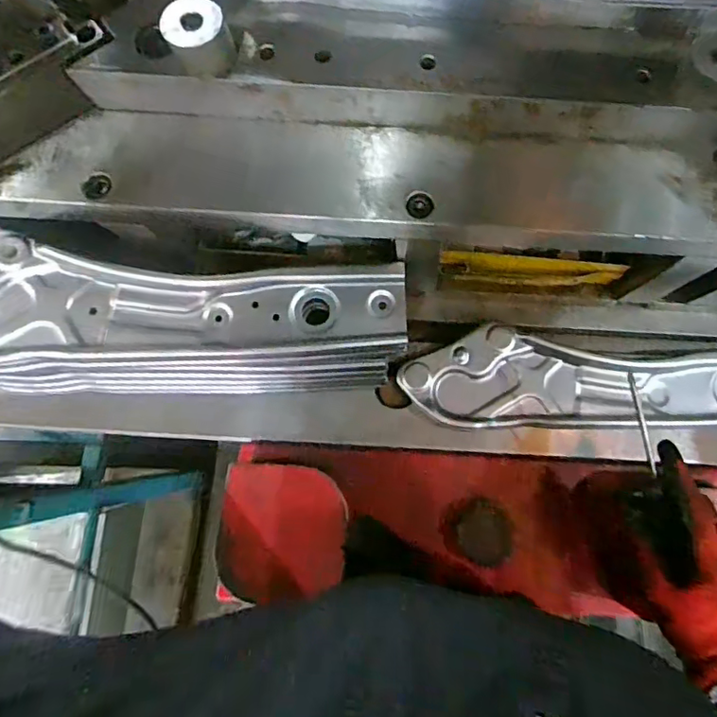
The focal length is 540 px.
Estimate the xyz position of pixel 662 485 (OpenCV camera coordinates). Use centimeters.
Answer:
(25.4, 10.4, 44.4)

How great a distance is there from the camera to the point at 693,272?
0.471 meters

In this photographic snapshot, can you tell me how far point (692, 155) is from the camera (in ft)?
1.283

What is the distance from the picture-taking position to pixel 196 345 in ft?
1.693

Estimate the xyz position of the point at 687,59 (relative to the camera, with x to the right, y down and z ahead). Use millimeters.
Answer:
(226, -206, 321)

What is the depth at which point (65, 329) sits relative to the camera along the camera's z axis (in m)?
0.508

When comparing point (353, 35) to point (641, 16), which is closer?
point (641, 16)

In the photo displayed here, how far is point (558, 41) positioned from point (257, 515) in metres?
0.492

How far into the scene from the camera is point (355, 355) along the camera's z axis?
55.4cm

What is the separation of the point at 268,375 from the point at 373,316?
13.7 cm

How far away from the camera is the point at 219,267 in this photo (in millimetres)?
577

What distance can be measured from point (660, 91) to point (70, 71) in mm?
427

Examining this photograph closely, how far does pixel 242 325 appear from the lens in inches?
19.96

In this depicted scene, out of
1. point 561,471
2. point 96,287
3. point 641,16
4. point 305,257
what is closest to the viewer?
point 641,16

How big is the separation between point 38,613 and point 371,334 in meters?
0.873

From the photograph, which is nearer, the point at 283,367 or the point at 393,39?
the point at 393,39

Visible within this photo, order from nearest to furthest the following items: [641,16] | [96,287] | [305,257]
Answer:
[641,16] → [96,287] → [305,257]

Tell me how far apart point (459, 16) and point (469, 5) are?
0.011 meters

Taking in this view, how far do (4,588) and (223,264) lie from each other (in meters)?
0.800

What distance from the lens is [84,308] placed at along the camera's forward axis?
506 mm

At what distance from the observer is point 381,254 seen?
53.7cm

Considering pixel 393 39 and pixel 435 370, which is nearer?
pixel 393 39

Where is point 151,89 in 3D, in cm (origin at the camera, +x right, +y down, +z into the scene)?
(-15.6, -20.7, 41.2)
